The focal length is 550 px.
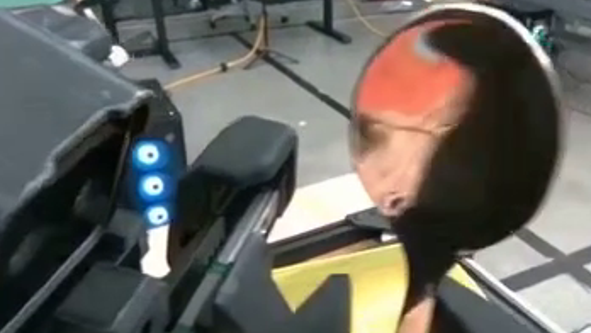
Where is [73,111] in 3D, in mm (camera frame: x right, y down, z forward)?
(-38, -9, 100)

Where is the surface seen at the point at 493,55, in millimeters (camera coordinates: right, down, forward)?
(32, -18, 87)

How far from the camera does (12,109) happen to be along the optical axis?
9.5 cm

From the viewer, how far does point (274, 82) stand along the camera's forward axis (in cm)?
364.9

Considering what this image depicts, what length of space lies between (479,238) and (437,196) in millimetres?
10

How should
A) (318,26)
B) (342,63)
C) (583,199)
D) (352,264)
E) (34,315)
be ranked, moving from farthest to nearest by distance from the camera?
1. (318,26)
2. (342,63)
3. (583,199)
4. (352,264)
5. (34,315)

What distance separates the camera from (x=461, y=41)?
3.51 inches

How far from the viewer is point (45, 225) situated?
0.10 meters

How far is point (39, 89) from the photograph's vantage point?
100 mm

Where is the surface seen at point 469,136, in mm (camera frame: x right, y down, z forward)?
(30, -5, 93)

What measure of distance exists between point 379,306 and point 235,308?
1.159 ft

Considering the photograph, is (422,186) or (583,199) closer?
(422,186)

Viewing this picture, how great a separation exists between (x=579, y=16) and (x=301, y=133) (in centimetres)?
175.2

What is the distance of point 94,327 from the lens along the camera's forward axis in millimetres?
115

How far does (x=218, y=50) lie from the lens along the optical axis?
428.0 centimetres

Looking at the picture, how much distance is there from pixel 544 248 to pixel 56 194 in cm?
206.0

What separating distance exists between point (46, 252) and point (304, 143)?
270.3cm

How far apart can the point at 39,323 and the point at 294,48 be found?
4.27 meters

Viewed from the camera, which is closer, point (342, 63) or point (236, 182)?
point (236, 182)

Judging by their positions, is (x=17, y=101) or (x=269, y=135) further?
(x=269, y=135)

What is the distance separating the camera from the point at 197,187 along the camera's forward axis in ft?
0.54

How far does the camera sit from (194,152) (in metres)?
2.78

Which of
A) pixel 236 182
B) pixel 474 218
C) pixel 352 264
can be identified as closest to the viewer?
pixel 474 218
